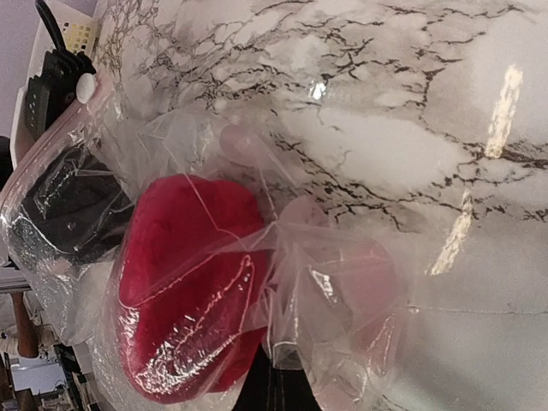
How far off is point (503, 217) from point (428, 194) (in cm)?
2.6

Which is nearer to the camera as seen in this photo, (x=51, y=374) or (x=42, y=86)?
(x=42, y=86)

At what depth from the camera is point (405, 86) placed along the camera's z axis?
0.283 feet

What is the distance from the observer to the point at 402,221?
90mm

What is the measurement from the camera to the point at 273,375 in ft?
0.234

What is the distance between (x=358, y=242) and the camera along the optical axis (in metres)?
0.101

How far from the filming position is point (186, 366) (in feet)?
0.287

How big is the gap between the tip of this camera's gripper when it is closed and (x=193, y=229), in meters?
0.051

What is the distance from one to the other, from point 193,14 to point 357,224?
0.180 m

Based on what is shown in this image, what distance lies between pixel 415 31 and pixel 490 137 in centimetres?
4.4

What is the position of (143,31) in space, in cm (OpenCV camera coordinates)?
(-12.2, -16.9, 24.0)

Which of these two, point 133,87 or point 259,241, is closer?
point 259,241

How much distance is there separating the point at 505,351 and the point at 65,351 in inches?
154.28

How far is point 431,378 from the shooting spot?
0.261 ft

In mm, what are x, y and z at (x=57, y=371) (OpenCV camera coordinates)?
(-2597, 2083, 2608)

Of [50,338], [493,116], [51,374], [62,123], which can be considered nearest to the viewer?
[493,116]

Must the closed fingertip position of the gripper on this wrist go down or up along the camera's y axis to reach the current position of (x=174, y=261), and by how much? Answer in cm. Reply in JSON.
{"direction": "up", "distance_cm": 3.3}

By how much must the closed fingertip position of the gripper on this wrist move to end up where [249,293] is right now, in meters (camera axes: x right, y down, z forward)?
(-0.007, -0.022, 0.001)

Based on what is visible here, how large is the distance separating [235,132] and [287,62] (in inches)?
1.72

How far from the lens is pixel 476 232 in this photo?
0.073 meters

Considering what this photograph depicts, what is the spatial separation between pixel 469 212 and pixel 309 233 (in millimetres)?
57

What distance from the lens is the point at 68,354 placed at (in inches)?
103.73

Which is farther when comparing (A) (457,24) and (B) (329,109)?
(B) (329,109)

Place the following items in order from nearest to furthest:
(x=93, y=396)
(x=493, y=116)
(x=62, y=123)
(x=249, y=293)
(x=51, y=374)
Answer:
(x=493, y=116) → (x=249, y=293) → (x=62, y=123) → (x=93, y=396) → (x=51, y=374)

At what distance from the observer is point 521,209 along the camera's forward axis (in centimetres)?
6.3

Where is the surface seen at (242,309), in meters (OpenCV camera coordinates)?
(-0.008, 0.035, 0.092)

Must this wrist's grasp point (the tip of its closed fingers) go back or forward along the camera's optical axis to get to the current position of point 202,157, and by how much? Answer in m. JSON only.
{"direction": "forward", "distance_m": 0.072}
